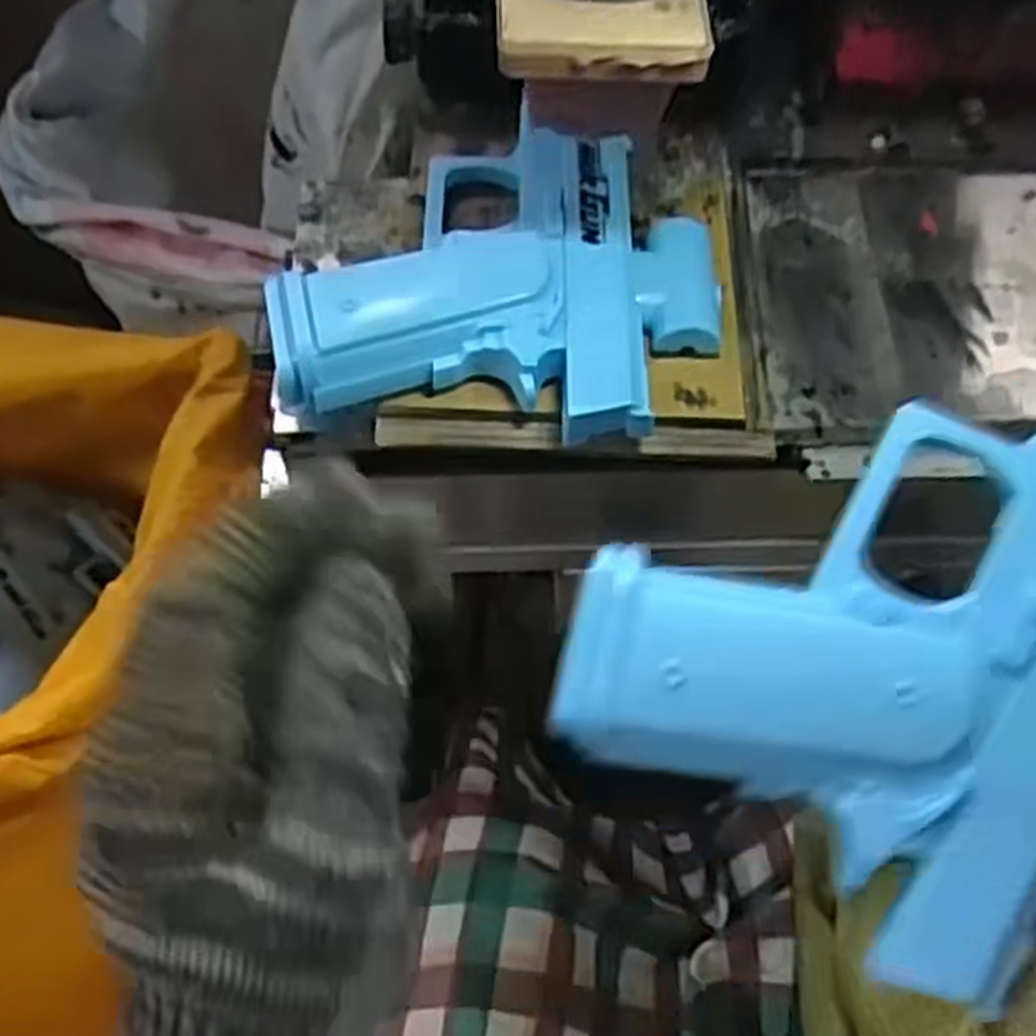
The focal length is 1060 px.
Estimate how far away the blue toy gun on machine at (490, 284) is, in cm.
31.3
